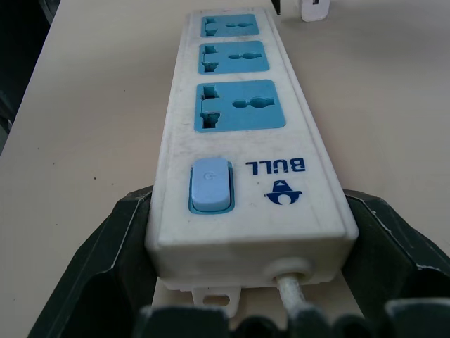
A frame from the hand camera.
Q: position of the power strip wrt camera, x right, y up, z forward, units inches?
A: (0.3, -0.4, 2.9)
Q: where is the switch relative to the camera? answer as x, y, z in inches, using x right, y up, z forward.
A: (-0.1, -0.2, 3.0)
